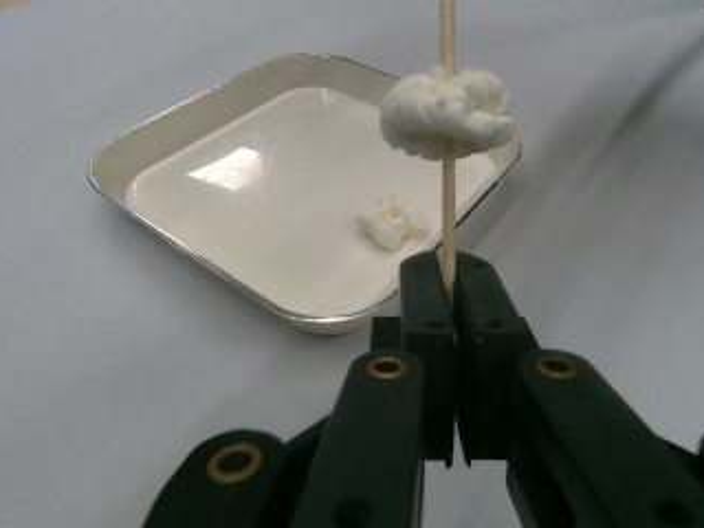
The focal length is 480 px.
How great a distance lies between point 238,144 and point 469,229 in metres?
0.12

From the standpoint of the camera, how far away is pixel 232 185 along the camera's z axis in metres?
0.22

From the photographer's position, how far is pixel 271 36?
1.106 ft

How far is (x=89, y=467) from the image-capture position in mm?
139

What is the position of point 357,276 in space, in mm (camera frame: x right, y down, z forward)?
(2, 5, 183)

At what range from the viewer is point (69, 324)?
17.2 centimetres

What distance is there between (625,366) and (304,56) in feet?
0.74

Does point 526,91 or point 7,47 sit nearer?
point 526,91

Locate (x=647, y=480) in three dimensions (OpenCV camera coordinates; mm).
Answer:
(31, 23, 47)

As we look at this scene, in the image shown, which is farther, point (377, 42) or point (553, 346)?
point (377, 42)

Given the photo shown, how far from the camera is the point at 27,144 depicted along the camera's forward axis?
0.808 feet

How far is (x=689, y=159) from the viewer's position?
0.778 feet

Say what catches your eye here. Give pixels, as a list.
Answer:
- thin wooden skewer [447,141]

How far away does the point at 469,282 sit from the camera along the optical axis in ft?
0.30

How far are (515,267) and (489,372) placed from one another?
12.3 cm

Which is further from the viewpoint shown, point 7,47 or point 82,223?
point 7,47

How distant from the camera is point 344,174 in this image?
8.84 inches

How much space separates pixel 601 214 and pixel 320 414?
0.15 meters
